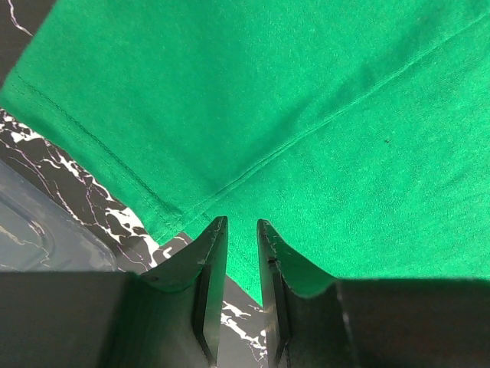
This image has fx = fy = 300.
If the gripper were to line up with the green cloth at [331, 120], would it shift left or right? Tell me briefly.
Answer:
Looks like right.
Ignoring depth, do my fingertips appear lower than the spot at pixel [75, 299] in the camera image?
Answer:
No.
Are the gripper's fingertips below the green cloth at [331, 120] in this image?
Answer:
Yes.
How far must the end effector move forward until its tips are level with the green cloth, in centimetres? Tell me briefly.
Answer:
About 3.6 centimeters, forward only.
